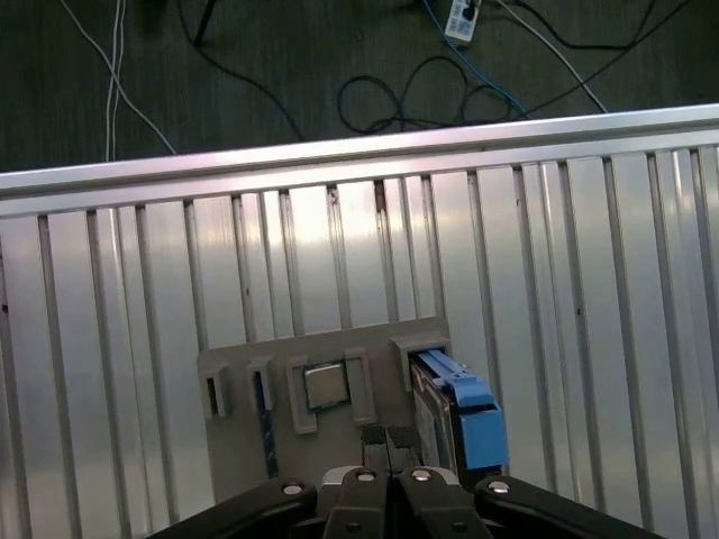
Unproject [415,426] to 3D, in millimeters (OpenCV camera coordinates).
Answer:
(47, 123, 360)

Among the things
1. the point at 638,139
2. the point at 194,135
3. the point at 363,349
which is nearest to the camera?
the point at 363,349

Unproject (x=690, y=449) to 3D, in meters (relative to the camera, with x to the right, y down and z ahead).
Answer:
(0.288, 0.152, 0.381)

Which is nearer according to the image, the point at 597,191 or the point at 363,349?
the point at 363,349

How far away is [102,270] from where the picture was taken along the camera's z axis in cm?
36.7

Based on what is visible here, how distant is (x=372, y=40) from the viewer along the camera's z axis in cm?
121.3

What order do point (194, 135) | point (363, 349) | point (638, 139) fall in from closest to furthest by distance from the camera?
point (363, 349), point (638, 139), point (194, 135)

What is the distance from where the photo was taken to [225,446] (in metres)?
0.361

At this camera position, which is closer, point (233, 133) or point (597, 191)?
point (597, 191)

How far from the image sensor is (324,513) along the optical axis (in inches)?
4.15

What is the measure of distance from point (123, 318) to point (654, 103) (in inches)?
57.89

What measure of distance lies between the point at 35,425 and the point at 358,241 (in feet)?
1.004

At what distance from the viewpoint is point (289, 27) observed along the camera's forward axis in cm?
120.6

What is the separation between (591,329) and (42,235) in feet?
1.547

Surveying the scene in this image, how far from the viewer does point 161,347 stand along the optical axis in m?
0.367

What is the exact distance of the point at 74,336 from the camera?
36.5cm

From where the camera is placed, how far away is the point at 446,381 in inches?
9.33

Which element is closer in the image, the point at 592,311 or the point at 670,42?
the point at 592,311

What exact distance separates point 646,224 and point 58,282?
1.644 feet

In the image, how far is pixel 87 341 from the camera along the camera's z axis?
365 mm

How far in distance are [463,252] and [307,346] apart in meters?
0.152

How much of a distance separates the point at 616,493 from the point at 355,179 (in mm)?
349

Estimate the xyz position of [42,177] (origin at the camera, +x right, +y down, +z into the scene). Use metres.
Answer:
(-0.259, -0.080, 0.363)
